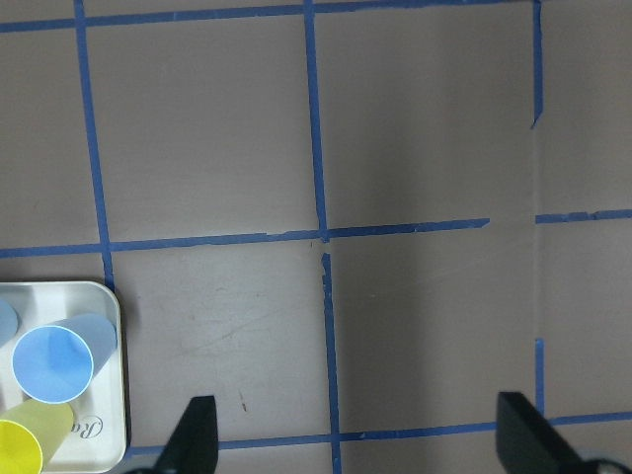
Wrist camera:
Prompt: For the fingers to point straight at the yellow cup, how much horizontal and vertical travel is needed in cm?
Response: 28.9 centimetres left, 15.7 centimetres down

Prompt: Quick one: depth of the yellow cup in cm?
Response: 44.3 centimetres

